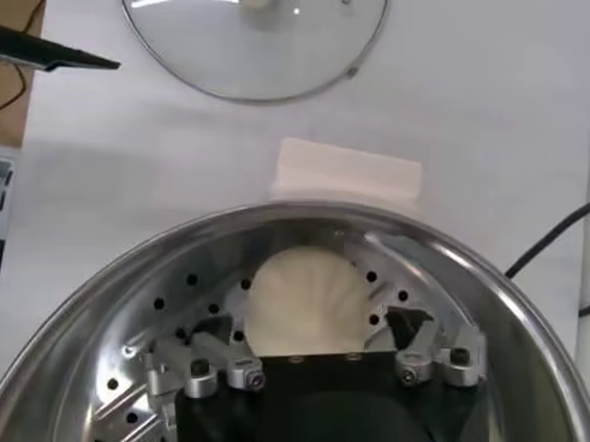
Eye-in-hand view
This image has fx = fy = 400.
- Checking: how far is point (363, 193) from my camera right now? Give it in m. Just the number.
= 0.206
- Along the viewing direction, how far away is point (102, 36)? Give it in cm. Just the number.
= 39.2
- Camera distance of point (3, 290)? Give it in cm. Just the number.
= 36.5
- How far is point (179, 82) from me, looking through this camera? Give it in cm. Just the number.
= 39.4
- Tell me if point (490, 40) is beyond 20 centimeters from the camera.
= yes
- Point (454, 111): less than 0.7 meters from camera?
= yes
